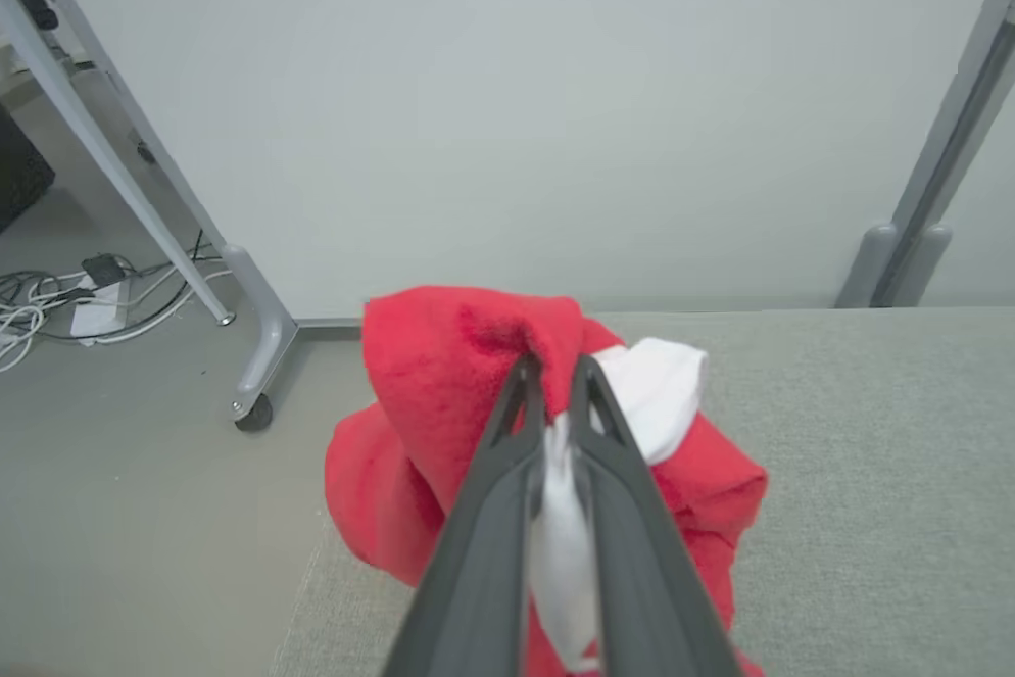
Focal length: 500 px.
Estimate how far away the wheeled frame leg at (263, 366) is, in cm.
83.0
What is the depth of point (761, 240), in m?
0.689
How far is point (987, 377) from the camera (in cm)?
32.9
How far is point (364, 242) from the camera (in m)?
0.741
